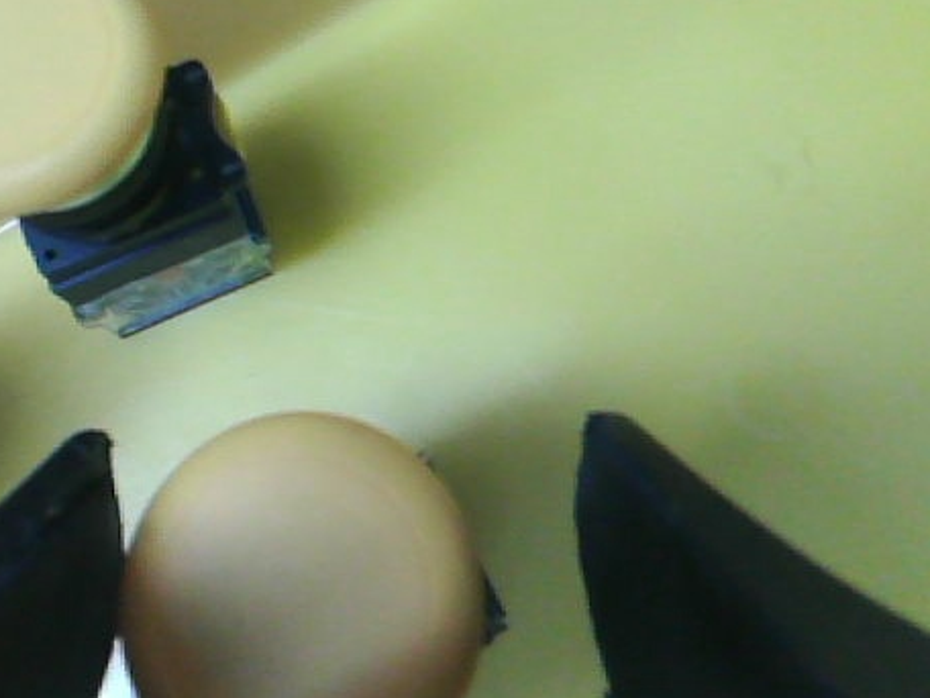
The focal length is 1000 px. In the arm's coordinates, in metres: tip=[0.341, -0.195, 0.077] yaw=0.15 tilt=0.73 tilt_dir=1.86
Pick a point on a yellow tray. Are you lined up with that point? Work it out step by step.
Yellow tray: at (606, 74)
Going straight down, the gripper lands at: (365, 501)
Offset right in the image ≈ 0.043 m
Offset up in the image ≈ 0.088 m
Image right, in the arm's axes = (cos(yaw), sin(yaw)) = (cos(0.15), sin(0.15)) = (0.989, 0.149)
Image up, in the arm's axes = (-sin(yaw), cos(yaw)) = (-0.149, 0.989)
Move = offset right × image right + offset up × image up = 0.043 × (0.989, 0.149) + 0.088 × (-0.149, 0.989) = (0.029, 0.093) m
Goal = tip + move = (0.341, -0.195) + (0.029, 0.093) = (0.370, -0.102) m
Length of the move = √(0.029² + 0.093²) = 0.097 m
Lined up (within 0.02 m)? 0.097 ≥ 0.02, so no
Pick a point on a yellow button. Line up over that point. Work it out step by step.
Yellow button: at (17, 70)
Going straight down, the gripper lands at: (365, 501)
Offset right in the image ≈ -0.042 m
Offset up in the image ≈ 0.053 m
Image right, in the arm's axes = (cos(yaw), sin(yaw)) = (cos(0.15), sin(0.15)) = (0.989, 0.149)
Image up, in the arm's axes = (-sin(yaw), cos(yaw)) = (-0.149, 0.989)
Move = offset right × image right + offset up × image up = -0.042 × (0.989, 0.149) + 0.053 × (-0.149, 0.989) = (-0.049, 0.046) m
Goal = tip + move = (0.341, -0.195) + (-0.049, 0.046) = (0.292, -0.149) m
Length of the move = √((-0.049)² + 0.046²) = 0.067 m
Lined up before moving (within 0.02 m)? 0.067 ≥ 0.02, so no
